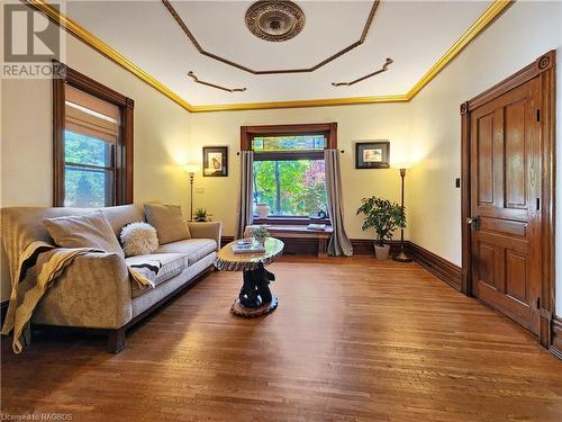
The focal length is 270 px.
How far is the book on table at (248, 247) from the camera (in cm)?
252.6
